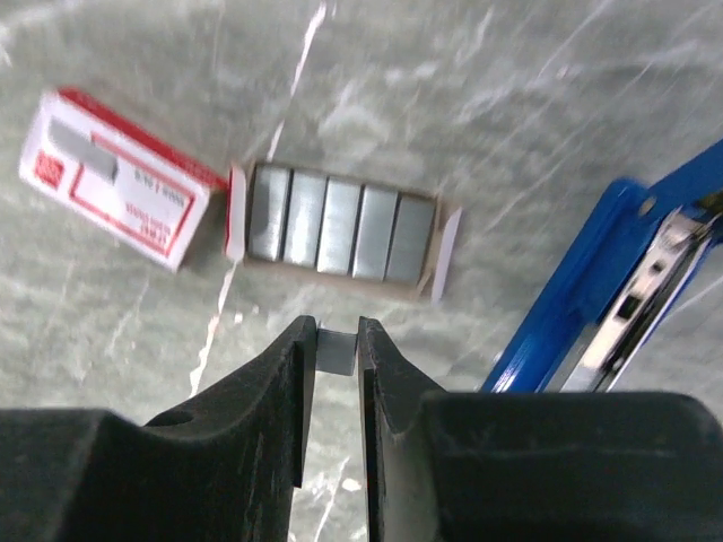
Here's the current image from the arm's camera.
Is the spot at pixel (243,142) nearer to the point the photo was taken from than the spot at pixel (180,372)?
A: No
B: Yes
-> B
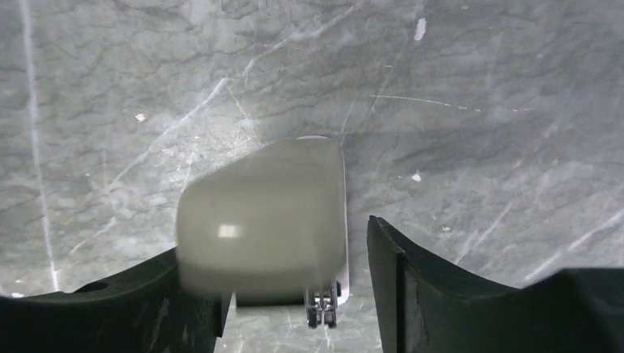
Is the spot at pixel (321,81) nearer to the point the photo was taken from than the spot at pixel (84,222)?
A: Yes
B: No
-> A
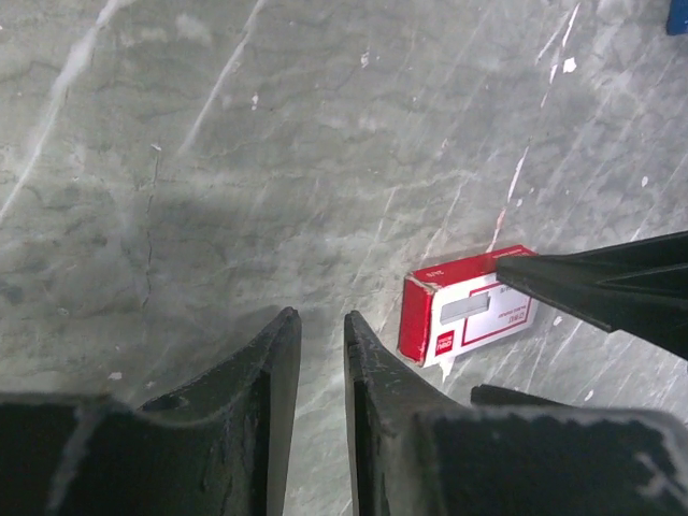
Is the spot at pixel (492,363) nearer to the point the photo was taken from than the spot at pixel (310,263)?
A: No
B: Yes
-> A
